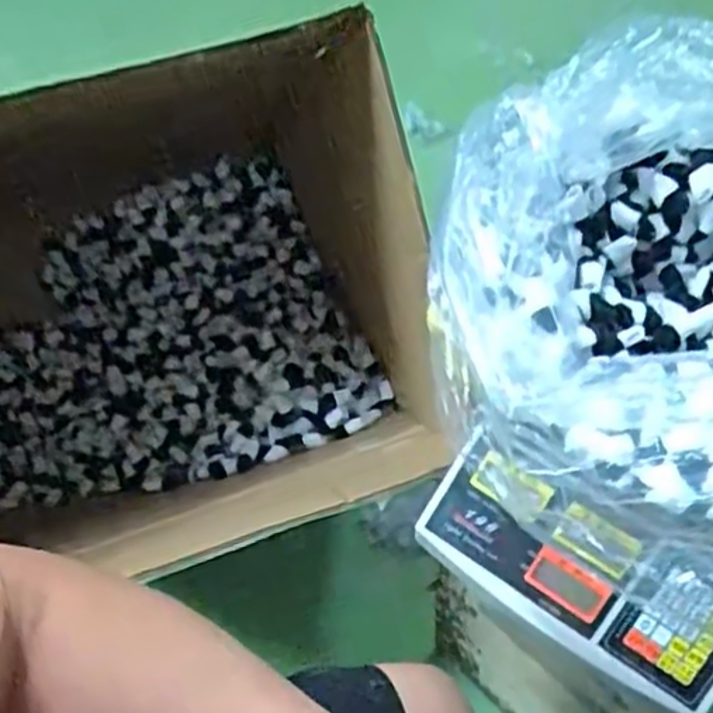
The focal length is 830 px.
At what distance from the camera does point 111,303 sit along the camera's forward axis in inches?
47.03

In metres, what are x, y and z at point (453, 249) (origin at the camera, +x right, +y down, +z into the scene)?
(0.062, -0.061, 0.536)

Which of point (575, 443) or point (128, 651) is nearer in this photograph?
point (128, 651)

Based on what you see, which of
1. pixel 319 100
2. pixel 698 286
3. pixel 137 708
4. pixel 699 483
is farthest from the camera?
pixel 319 100

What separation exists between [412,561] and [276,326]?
35.6 cm

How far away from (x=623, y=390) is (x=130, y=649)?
303mm

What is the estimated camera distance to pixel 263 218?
1.18m

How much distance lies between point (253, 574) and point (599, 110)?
0.80 m

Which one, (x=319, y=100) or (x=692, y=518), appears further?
(x=319, y=100)

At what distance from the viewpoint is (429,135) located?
1.68 metres

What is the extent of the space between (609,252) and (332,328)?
491 millimetres

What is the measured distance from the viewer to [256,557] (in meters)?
1.12

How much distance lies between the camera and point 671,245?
614 millimetres

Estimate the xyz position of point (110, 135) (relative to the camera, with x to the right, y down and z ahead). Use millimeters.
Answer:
(-290, -249, 1124)

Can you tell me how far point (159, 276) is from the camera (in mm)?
1159

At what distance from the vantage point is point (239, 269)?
114.3cm

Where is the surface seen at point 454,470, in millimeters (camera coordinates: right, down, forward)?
(77, 90, 636)

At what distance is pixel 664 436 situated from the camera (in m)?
0.46

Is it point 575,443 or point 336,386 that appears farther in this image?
point 336,386

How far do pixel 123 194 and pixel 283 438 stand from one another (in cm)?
40.7

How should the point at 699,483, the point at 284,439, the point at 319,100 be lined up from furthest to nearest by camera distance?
the point at 319,100 > the point at 284,439 > the point at 699,483

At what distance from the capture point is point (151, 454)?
1.04 metres

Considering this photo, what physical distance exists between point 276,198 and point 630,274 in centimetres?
64.3
